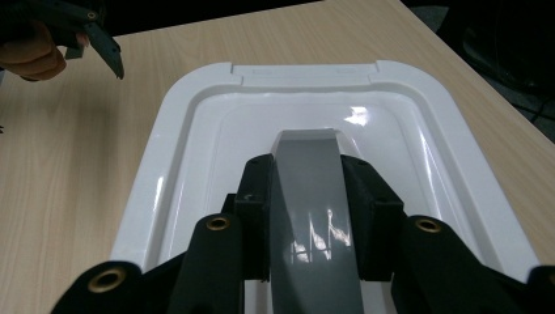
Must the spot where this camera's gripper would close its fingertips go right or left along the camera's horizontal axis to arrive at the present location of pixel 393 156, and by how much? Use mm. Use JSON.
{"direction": "right", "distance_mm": 48}

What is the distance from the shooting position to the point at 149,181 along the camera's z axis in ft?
0.374

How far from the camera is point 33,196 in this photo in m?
0.277

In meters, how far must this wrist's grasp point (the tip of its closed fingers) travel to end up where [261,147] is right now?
0.038

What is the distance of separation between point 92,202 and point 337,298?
28.5 centimetres

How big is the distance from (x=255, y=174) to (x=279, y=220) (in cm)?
1.5

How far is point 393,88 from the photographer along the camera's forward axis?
0.170 metres

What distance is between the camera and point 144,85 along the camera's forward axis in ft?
1.199

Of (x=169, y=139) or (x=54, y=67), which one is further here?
(x=54, y=67)

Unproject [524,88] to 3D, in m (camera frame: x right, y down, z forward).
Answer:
(1.157, -0.322, 1.324)

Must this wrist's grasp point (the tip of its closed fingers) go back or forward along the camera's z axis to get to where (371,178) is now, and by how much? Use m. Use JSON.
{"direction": "back", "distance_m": 0.032}

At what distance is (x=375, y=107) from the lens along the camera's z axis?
16.6 cm

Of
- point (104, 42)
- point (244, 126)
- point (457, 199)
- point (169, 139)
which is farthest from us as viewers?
point (104, 42)

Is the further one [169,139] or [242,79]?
[242,79]

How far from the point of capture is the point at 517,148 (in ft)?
1.016

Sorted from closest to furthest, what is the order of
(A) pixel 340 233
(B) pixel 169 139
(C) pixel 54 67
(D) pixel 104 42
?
(A) pixel 340 233 → (B) pixel 169 139 → (D) pixel 104 42 → (C) pixel 54 67

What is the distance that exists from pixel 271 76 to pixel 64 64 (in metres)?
0.237

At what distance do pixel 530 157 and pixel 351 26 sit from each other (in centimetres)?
29.1

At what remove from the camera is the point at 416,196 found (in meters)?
0.122

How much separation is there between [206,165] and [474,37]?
168.3 centimetres

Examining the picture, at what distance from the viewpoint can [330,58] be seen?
0.397m

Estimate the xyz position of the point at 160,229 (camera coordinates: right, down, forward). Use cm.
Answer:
(-4.2, 2.6, 10.1)

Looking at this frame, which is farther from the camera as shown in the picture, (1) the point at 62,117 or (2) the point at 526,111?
(2) the point at 526,111

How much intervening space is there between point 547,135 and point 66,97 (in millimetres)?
1651

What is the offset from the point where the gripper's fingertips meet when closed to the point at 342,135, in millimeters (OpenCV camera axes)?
(25, -18, 36)

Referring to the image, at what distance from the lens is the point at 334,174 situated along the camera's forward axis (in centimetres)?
8.7

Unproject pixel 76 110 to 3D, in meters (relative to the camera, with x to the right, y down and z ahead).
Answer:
(-0.243, -0.056, 0.341)
